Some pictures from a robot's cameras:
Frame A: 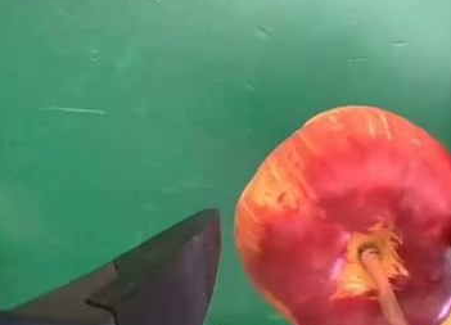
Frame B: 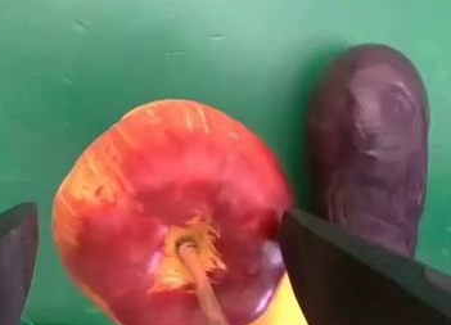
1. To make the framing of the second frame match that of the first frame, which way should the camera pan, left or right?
left
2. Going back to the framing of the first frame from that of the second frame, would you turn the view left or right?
left
